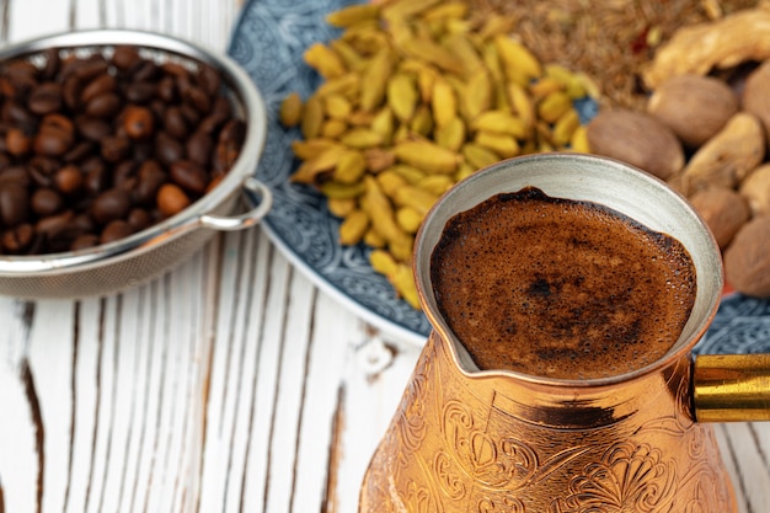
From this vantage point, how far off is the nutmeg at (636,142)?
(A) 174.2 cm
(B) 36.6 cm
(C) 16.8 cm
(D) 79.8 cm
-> (B) 36.6 cm
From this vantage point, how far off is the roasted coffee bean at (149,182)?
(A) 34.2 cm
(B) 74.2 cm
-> (A) 34.2 cm
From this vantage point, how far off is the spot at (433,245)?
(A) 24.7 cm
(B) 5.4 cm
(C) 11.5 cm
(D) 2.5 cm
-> (A) 24.7 cm
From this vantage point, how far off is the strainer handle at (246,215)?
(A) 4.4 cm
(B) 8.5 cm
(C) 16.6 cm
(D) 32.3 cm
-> (D) 32.3 cm
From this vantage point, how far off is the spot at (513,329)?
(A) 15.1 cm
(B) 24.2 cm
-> (B) 24.2 cm
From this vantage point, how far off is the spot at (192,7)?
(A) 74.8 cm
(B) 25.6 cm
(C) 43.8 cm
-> (C) 43.8 cm
